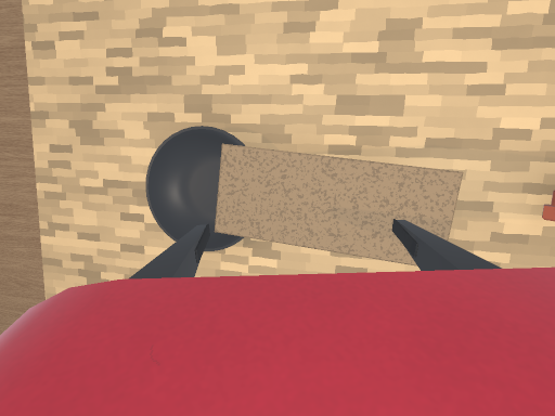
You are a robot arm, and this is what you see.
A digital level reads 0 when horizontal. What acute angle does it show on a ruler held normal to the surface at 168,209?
44°
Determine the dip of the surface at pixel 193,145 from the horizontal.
40°
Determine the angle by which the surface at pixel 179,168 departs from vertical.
60°
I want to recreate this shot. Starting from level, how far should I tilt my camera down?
77°
